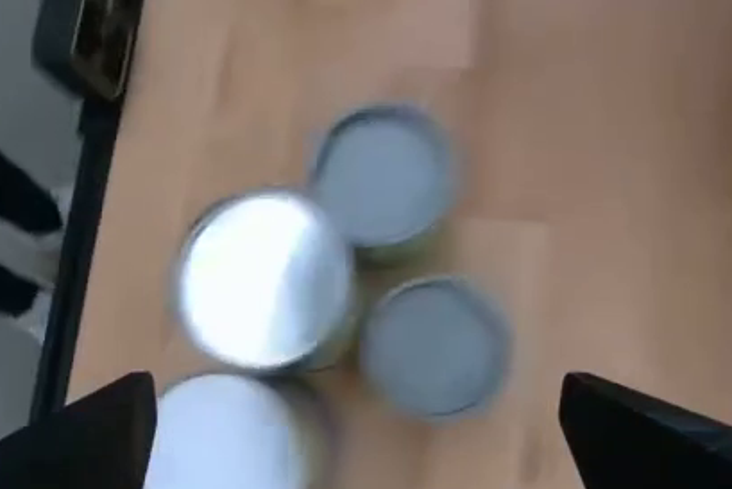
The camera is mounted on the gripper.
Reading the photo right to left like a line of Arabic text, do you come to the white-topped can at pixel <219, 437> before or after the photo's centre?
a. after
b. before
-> a
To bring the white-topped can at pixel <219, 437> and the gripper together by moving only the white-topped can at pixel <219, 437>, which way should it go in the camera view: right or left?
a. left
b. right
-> b
